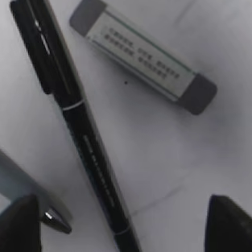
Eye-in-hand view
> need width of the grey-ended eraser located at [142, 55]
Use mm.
15 mm.
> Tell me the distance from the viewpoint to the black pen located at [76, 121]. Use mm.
162 mm.
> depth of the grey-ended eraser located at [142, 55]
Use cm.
15.7 cm.
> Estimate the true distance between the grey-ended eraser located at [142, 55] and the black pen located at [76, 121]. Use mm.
37 mm.
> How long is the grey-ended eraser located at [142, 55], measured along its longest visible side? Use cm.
6.6 cm.
